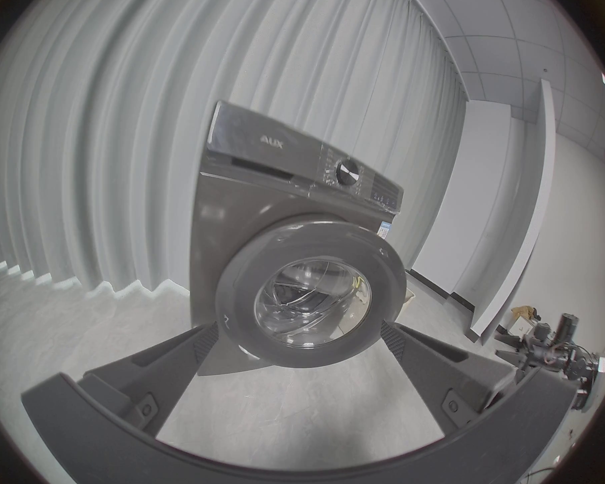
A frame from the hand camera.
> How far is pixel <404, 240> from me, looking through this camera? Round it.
190cm
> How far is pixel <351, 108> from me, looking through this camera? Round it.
85cm
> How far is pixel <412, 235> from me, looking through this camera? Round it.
195cm
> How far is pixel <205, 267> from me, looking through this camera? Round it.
33cm
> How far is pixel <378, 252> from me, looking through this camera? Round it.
34cm
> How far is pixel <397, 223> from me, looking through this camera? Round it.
164cm
